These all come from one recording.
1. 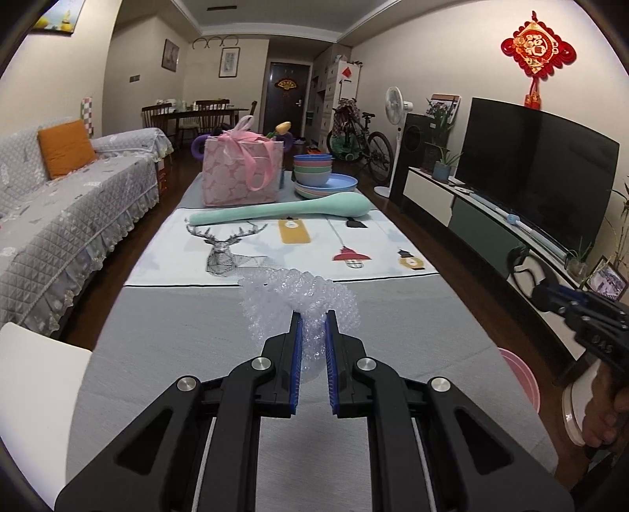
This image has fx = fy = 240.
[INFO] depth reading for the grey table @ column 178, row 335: 26 centimeters.
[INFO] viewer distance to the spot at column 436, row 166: 147 centimeters.
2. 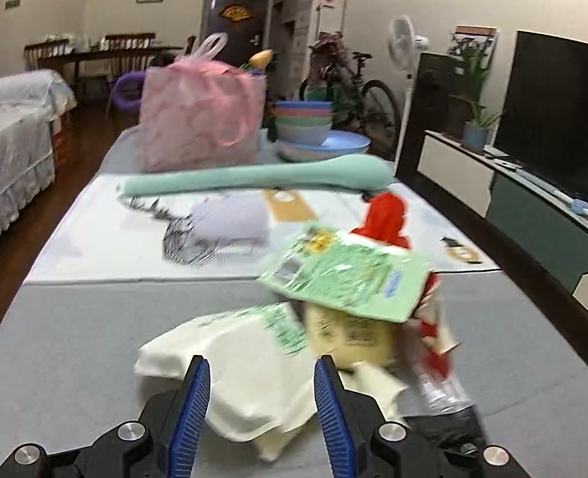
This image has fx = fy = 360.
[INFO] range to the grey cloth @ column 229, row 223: 40 centimeters.
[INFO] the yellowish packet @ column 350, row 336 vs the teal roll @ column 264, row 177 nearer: The yellowish packet.
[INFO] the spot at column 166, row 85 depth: 51 centimeters.
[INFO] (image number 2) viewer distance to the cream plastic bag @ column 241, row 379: 18 centimeters.
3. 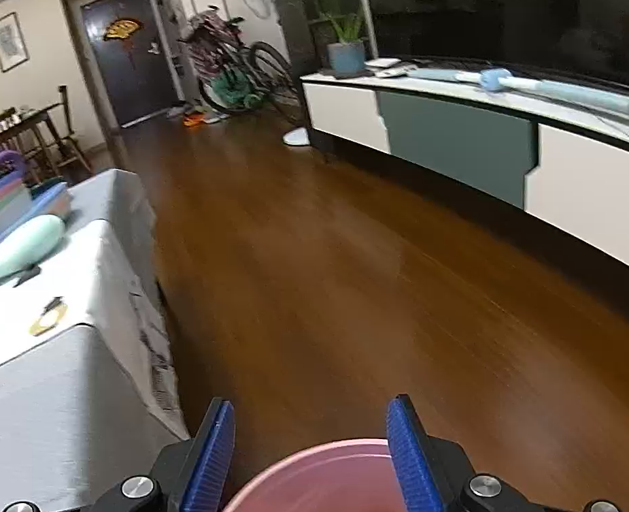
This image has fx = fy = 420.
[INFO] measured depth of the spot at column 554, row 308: 83 centimeters.
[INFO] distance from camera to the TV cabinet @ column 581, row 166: 67 centimeters.
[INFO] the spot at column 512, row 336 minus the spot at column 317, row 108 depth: -90 centimeters.
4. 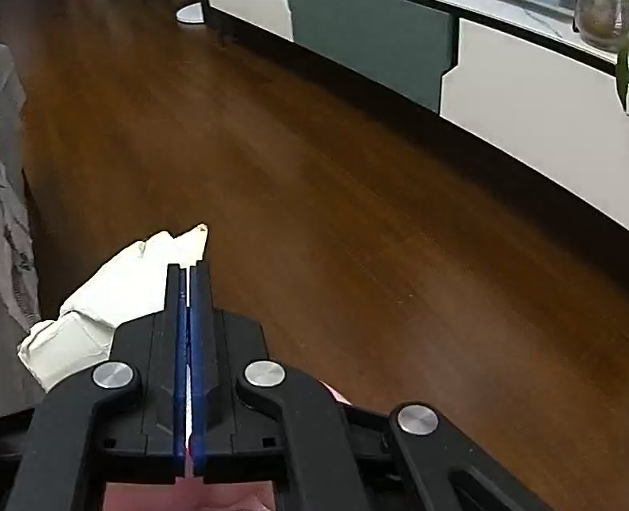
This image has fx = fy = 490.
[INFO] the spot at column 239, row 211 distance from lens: 104 centimeters.
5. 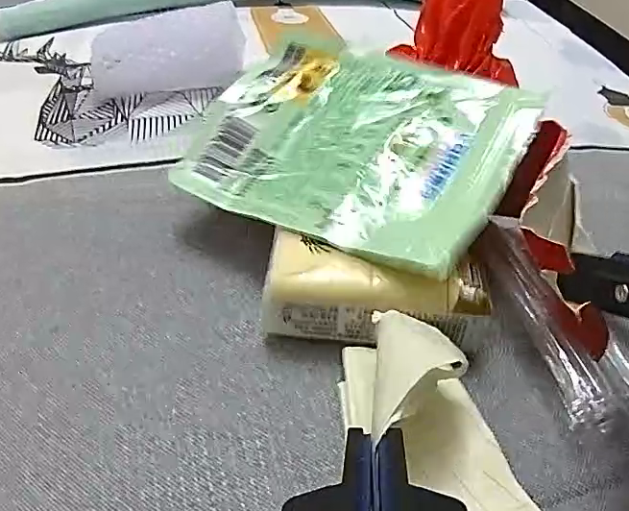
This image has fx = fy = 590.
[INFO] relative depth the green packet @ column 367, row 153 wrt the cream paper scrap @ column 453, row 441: 6 centimeters.
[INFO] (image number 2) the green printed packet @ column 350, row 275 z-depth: 28 centimeters.
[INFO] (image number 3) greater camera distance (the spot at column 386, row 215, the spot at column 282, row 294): The spot at column 386, row 215.
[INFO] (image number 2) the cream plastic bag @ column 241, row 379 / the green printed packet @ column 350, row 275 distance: 13 centimeters.
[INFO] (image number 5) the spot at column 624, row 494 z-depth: 16 centimeters.
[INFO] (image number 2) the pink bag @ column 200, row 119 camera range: 55 centimeters.
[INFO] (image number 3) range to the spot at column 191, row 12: 342 centimeters.
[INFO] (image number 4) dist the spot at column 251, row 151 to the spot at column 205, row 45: 90 centimeters.
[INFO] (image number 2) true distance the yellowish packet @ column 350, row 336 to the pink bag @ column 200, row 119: 45 centimeters.
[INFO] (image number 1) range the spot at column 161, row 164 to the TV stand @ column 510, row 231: 244 centimeters.
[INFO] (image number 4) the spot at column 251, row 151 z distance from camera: 122 centimeters.
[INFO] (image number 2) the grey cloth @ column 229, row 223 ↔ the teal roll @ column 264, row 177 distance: 18 centimeters.
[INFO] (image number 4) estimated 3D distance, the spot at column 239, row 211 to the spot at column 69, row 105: 92 centimeters.
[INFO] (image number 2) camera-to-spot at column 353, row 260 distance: 30 centimeters.
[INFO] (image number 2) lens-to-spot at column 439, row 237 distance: 52 centimeters.
